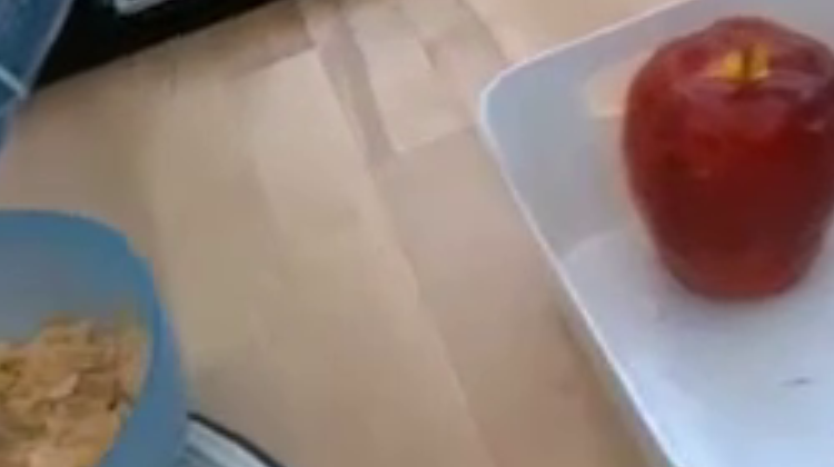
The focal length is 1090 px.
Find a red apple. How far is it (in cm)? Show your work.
Pixel: (742, 98)
Endpoints: (740, 18), (740, 298)
Apparent span = 298 - 18 = 280 px
Physical span ≈ 8.8 cm
Distance from the camera = focal length * physical span / apparent span = 1090 * 8.8 / 280 = 34.3 cm
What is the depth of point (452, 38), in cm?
52.0
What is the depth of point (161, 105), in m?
0.53
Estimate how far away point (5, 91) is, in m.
0.27
